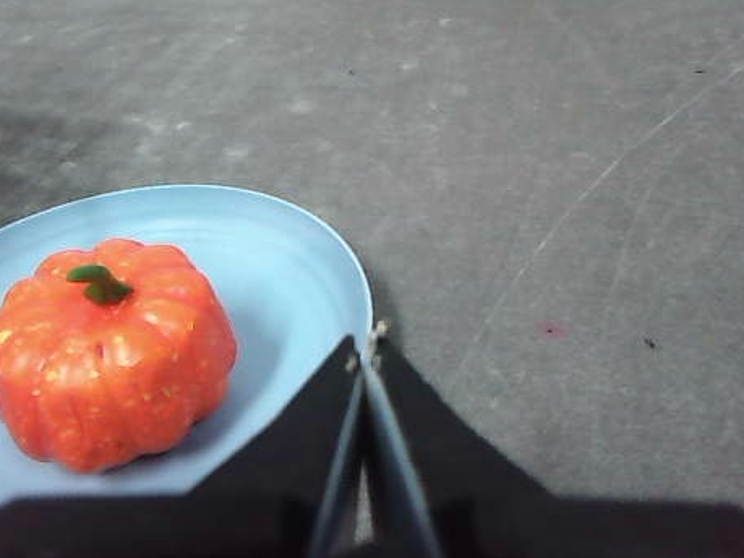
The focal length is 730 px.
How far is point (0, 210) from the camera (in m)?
0.396
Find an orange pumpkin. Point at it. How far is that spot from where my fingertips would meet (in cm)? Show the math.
Where the fingertips would meet: at (364, 354), depth ≈ 13.4 cm
Orange pumpkin: at (109, 349), depth ≈ 22.5 cm
Ahead = object depth - fingertip depth = 22.5 - 13.4 = 9.1 cm
Right of the fingertips ≈ -7.8 cm
Down from the fingertips ≈ 1.6 cm
Distance = sqrt(ahead^2 + right^2 + down^2) = sqrt(9.1^2 + (-7.8)^2 + 1.6^2) = 12.1 cm
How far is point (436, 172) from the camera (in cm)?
39.3
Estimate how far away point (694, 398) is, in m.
0.260
